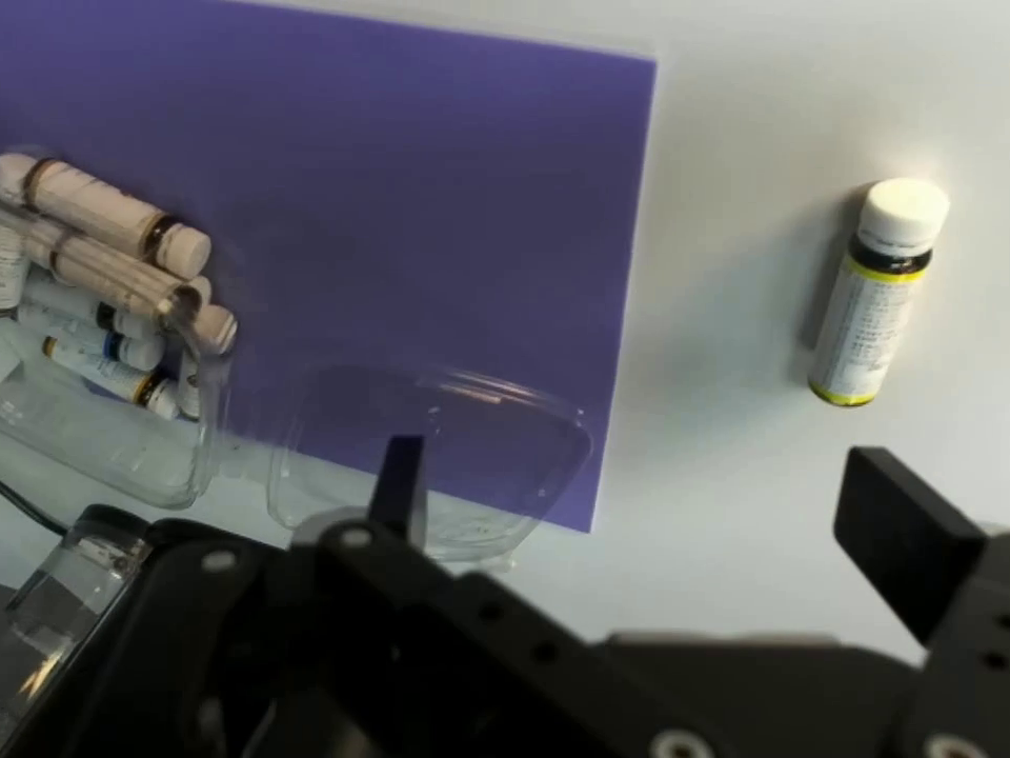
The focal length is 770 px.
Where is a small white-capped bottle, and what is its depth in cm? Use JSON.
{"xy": [143, 387], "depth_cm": 43.0}
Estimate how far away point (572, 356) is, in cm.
33.8
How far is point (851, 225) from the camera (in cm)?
25.6
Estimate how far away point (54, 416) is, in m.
0.53
